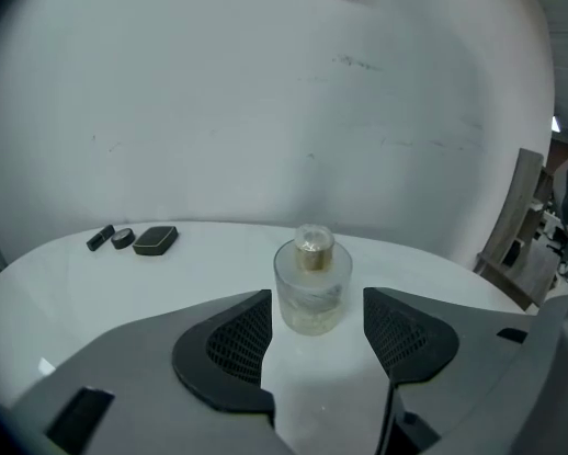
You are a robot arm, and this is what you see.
If I'm looking through this camera, how far away is the container at column 311, row 287?
4.6 in

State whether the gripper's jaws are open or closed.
The gripper's jaws are open, with a gap between them.

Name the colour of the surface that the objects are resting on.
The surface is white.

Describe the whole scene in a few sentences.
A gripper with dark ridged pads reaches over a white surface towards a clear, cylindrical object with a gold-coloured neck and a clear, rounded top. Three small dark objects sit further back on the left, in front of a pale, scuffed wall. Some brown wooden-looking furniture is partly visible at the right edge.

